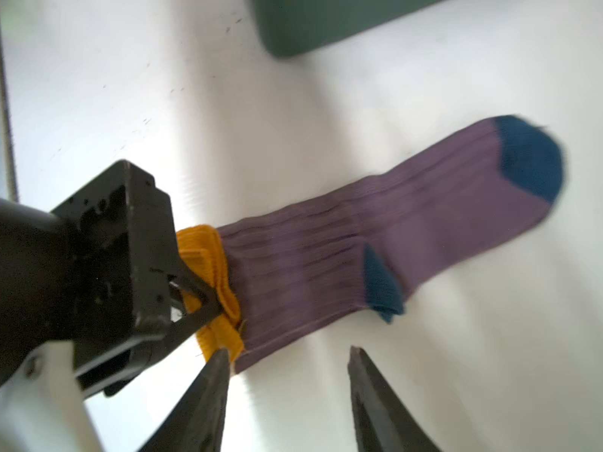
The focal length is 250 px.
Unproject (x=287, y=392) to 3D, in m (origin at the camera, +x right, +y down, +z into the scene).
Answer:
(-0.010, 0.107, 0.178)

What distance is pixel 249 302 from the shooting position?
0.597 feet

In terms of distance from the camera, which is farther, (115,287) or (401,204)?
(401,204)

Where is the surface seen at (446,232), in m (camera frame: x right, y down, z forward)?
(0.106, 0.004, 0.196)

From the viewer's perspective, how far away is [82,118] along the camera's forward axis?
21.7cm

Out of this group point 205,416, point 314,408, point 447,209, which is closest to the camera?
point 205,416

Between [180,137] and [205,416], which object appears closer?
[205,416]

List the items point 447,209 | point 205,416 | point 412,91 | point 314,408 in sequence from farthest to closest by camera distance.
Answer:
point 412,91
point 447,209
point 314,408
point 205,416

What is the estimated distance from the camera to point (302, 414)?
175 millimetres

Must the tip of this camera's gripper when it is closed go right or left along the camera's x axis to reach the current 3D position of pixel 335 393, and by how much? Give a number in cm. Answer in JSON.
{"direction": "right", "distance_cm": 2.9}

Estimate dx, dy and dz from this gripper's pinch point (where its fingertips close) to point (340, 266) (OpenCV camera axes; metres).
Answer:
(0.035, -0.020, 0.094)

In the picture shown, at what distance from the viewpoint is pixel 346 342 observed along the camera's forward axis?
184 mm

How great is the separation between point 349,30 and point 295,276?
19.7 cm

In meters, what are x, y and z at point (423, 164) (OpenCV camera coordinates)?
(0.096, -0.046, 0.207)

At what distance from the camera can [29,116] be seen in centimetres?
21.8

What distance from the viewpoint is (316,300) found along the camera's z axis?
0.18m

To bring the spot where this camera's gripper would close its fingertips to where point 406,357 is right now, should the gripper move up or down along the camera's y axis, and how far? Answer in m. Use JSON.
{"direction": "down", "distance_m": 0.037}

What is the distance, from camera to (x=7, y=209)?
71 millimetres

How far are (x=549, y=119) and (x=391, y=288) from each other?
18.7 cm

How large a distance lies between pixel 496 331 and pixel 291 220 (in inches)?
6.28

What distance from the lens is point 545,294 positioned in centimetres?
19.1

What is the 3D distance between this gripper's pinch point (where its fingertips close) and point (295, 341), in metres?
0.09

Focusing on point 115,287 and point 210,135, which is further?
point 210,135

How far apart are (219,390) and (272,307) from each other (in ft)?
0.33

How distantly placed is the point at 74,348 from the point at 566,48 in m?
0.38

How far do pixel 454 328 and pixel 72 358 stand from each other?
210 millimetres

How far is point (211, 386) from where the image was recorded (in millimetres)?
74
